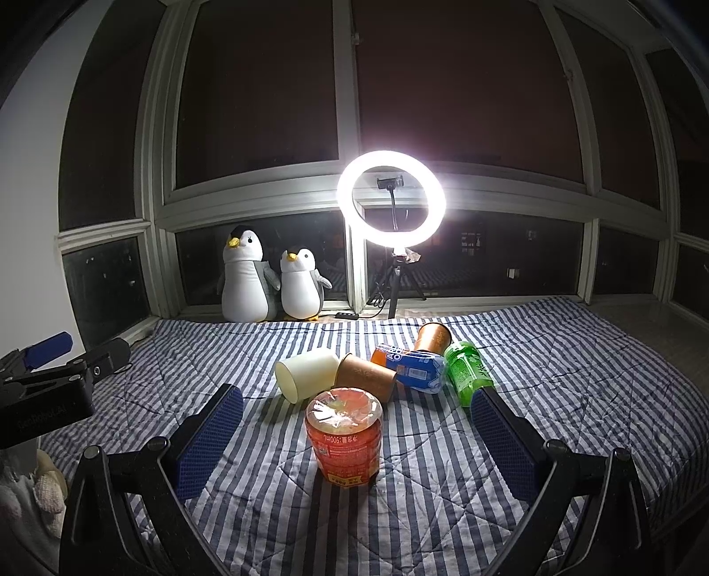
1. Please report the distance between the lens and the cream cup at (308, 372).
16.7 inches
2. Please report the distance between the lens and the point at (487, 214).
30.6 inches
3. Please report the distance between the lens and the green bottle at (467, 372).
15.5 inches
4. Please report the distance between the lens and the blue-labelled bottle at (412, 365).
17.1 inches
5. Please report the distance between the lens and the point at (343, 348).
24.3 inches
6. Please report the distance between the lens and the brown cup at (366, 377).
16.3 inches
